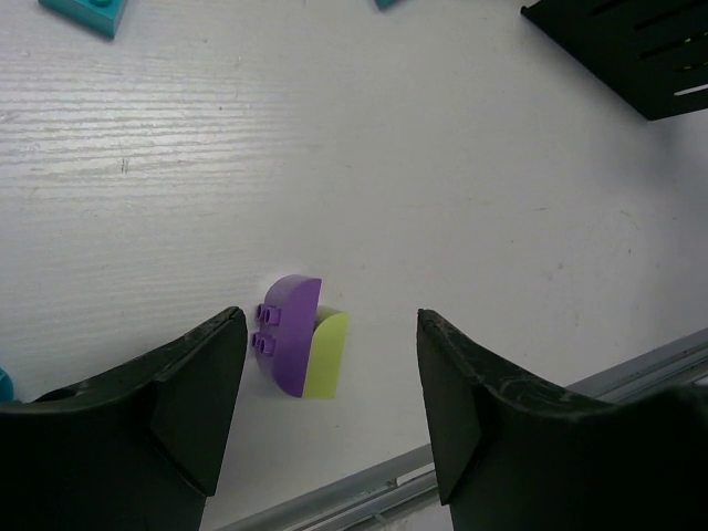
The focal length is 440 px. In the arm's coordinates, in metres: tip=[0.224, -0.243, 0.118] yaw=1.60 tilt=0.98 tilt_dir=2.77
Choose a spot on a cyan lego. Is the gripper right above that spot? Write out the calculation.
Cyan lego: pixel (96, 19)
Where the gripper would land: (242, 297)
Error right in the picture ≈ -0.070 m
Error up in the picture ≈ 0.129 m
Picture right, in the arm's axes = (cos(yaw), sin(yaw)) = (cos(1.60), sin(1.60)) = (-0.029, 1.000)
Picture up, in the arm's axes = (-sin(yaw), cos(yaw)) = (-1.000, -0.029)
Move = error right · picture right + error up · picture up = -0.070 · (-0.029, 1.000) + 0.129 · (-1.000, -0.029) = (-0.127, -0.074) m
Target = tip + move = (0.224, -0.243) + (-0.127, -0.074) = (0.097, -0.317) m
Length of the move = √((-0.127)² + (-0.074)²) = 0.147 m
Lined up (within 0.02 m)? 0.147 ≥ 0.02, so no
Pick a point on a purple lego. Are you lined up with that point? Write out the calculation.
Purple lego: pixel (285, 315)
Where the gripper would land: (242, 297)
Error right in the picture ≈ 0.014 m
Error up in the picture ≈ -0.007 m
Picture right, in the arm's axes = (cos(yaw), sin(yaw)) = (cos(1.60), sin(1.60)) = (-0.029, 1.000)
Picture up, in the arm's axes = (-sin(yaw), cos(yaw)) = (-1.000, -0.029)
Move = error right · picture right + error up · picture up = 0.014 · (-0.029, 1.000) + (-0.007) · (-1.000, -0.029) = (0.007, 0.014) m
Target = tip + move = (0.224, -0.243) + (0.007, 0.014) = (0.231, -0.229) m
Length of the move = √(0.007² + 0.014²) = 0.016 m
Lined up (within 0.02 m)? 0.016 < 0.02, so yes
